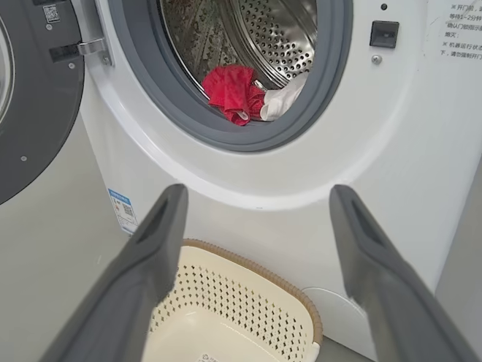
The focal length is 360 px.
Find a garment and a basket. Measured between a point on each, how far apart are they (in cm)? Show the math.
Garment: pixel (233, 92), depth ≈ 53.3 cm
Basket: pixel (236, 325), depth ≈ 56.6 cm
Difference across the image ≈ 36.7 cm
Depth difference = 56.6 - 53.3 = 3.3 cm
Distance = √(difference across the image² + depth difference²) = √(36.7² + 3.3²) = 36.8 cm
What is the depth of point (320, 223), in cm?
42.9
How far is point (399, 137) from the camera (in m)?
0.325
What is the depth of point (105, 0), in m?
0.487
